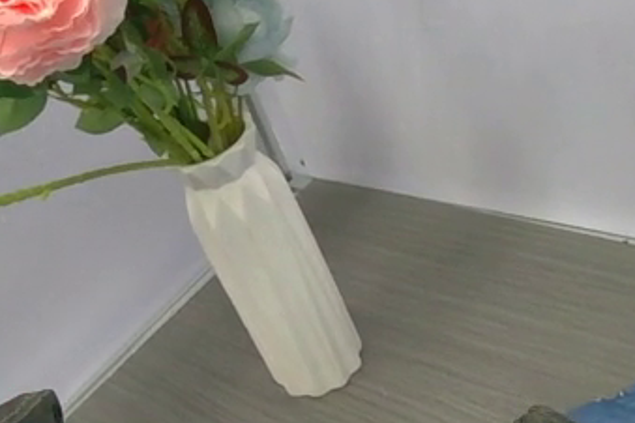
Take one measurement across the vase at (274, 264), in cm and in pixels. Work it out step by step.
Real size ≈ 7.9 cm
Opposite edges: (224, 289), (317, 245)
Size in pixels = √((317 - 224)² + (289 - 245)²) = 103 px
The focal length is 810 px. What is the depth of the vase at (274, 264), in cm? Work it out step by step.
Depth = focal length × real size / size in pixels = 810 × 7.9 / 103 = 62.1 cm
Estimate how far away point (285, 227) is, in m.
0.598
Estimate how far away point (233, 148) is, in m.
0.549
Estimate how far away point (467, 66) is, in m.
0.702
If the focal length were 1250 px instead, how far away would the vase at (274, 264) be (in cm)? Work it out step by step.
Depth = focal length × real size / size in pixels = 1250 × 7.9 / 103 = 95.9 cm
